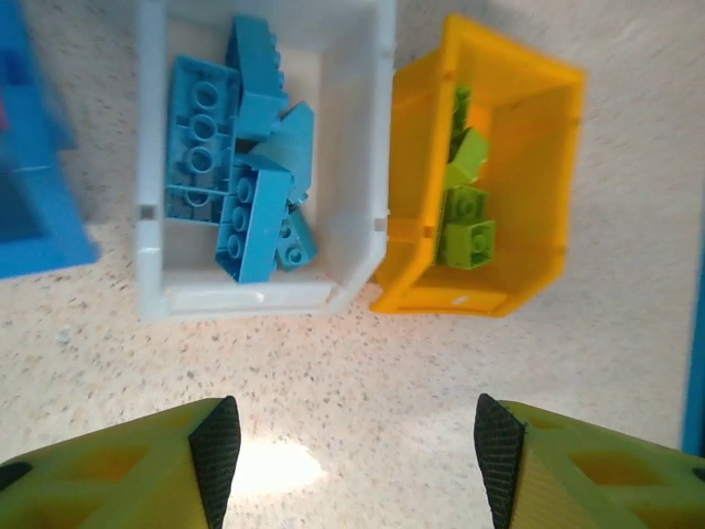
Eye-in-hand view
Work out how far point <141, 306> is from the camera's viewpoint. (Unit: centimetres) Leave out the unit.
21.1
Depth-wise, which is further back, the white bin at <237, 300> or the orange-yellow bin at <474, 300>?
orange-yellow bin
Which one is more in the foreground, point <354, 338> or point <644, 65>?
point <354, 338>
How long would a straight line from the orange-yellow bin at <474, 300> to the white bin at <237, 300> be in centimetres? Leave out the unit.
16.8
Depth to point <282, 173>, please. (Unit: centimetres) Leave out the unit.
21.5
How far away does point <326, 465> sit from the point where this was shot in centimetres? Leave out the unit.
31.3
Work out which of point <204, 365> and point <47, 191> is closer to the camera.
point <47, 191>
Now find how far point <644, 65> is from point <282, 173>. (Unit: centimetres) Leave out the unit.
43.7
